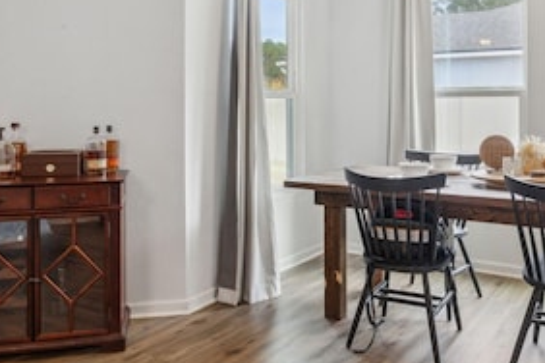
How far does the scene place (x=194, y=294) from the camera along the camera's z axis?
3.70 m

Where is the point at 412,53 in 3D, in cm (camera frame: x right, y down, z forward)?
(103, -95, 431)

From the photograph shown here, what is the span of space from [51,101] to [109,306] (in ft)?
3.78

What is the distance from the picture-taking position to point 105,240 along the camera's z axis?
306 cm

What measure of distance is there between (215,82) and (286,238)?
142cm

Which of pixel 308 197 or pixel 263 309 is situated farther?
pixel 308 197

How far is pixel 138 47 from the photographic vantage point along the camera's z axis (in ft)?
11.2

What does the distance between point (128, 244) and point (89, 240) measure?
50cm

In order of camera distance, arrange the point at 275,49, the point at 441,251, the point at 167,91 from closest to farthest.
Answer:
the point at 441,251, the point at 167,91, the point at 275,49

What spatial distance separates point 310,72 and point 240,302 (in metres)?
1.85

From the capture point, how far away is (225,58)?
3.76 meters

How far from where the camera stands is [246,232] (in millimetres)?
3778

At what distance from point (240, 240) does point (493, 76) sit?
216 centimetres

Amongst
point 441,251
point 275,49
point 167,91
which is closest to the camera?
point 441,251

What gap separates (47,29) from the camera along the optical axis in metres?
3.32

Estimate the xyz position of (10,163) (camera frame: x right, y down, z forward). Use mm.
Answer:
(-1320, -107, 3176)

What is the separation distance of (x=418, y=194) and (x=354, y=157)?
6.52 feet

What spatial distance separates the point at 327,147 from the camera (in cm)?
494

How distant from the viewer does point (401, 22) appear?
14.3 ft

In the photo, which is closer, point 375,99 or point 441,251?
point 441,251

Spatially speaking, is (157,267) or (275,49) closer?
(157,267)

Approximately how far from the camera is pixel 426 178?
9.00 ft

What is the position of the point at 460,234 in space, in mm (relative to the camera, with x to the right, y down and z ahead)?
(1124, 306, 3605)
